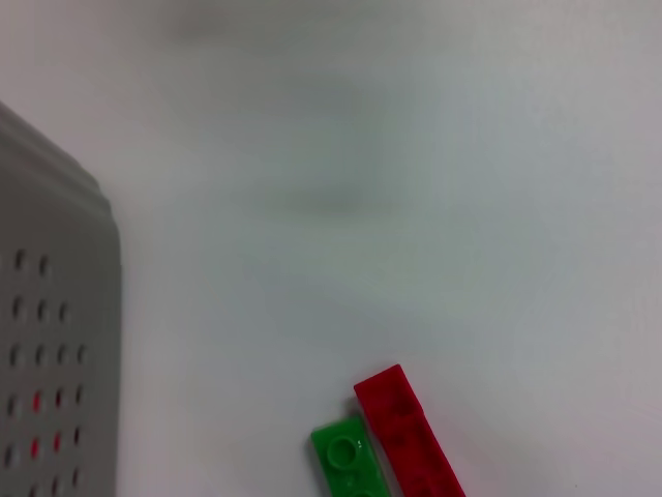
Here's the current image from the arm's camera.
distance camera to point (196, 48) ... 20.6 centimetres
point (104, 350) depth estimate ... 17.3 centimetres
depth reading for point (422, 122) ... 19.9 centimetres
